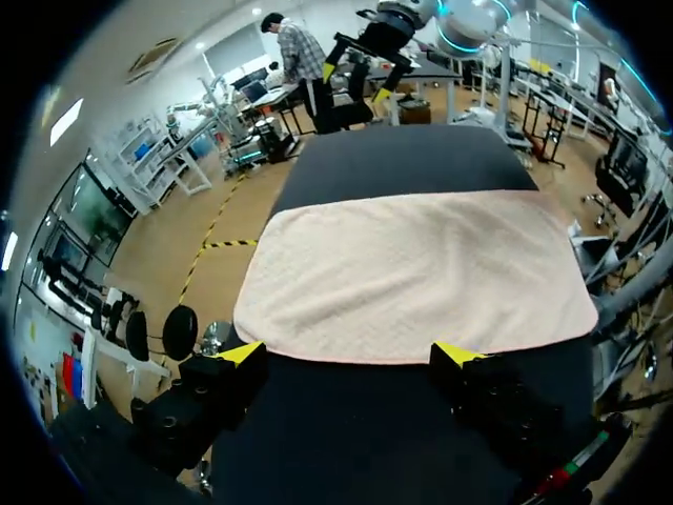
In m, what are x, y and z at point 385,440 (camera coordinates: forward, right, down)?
(0.224, 0.054, 0.242)

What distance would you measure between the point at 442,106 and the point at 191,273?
320.1cm

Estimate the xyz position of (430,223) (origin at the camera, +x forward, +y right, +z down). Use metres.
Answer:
(0.385, 0.157, -0.068)

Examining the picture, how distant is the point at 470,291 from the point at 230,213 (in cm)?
198.8

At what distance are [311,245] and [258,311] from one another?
15.9 cm

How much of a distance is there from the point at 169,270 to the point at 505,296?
7.635 feet

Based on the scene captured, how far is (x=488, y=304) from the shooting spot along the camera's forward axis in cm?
28.4

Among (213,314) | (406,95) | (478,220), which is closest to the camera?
(478,220)

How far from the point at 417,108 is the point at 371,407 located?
227.4 cm

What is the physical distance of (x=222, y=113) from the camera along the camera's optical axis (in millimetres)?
1800

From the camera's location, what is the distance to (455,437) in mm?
201

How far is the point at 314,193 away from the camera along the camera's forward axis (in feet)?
1.692

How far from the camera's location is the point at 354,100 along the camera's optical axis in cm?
154.5

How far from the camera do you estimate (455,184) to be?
0.433 metres

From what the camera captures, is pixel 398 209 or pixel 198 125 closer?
pixel 398 209

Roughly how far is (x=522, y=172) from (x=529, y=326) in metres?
0.418

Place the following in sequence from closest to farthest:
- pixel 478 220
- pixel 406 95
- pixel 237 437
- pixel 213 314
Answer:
pixel 237 437, pixel 478 220, pixel 213 314, pixel 406 95

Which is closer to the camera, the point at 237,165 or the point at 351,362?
the point at 351,362

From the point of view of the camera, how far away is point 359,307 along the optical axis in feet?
1.095

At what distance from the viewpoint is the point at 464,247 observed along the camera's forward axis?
1.125ft

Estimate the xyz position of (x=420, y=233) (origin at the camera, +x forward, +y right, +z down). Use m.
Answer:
(0.380, 0.133, -0.049)

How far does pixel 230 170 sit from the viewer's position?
222.7cm

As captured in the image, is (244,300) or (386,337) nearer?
(386,337)
